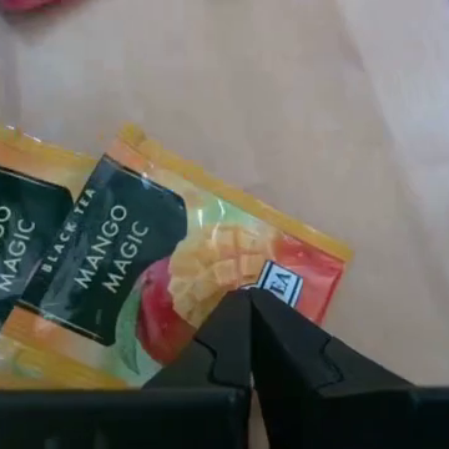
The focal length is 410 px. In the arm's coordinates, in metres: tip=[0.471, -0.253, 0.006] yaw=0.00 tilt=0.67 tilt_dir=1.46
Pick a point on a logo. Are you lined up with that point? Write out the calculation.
Logo: at (280, 281)
Where the gripper would land if it went straight down: (241, 301)
Offset right in the image ≈ 0.012 m
Offset up in the image ≈ 0.006 m
Image right, in the arm's axes = (cos(yaw), sin(yaw)) = (cos(0.00), sin(0.00)) = (1.000, 0.000)
Image up, in the arm's axes = (-sin(yaw), cos(yaw)) = (0.000, 1.000)
Move = offset right × image right + offset up × image up = 0.012 × (1.000, 0.000) + 0.006 × (0.000, 1.000) = (0.012, 0.006) m
New position = tip + move = (0.471, -0.253) + (0.012, 0.006) = (0.483, -0.247) m
Length of the move = √(0.012² + 0.006²) = 0.013 m
Lined up (within 0.02 m)? 0.013 < 0.02, so yes
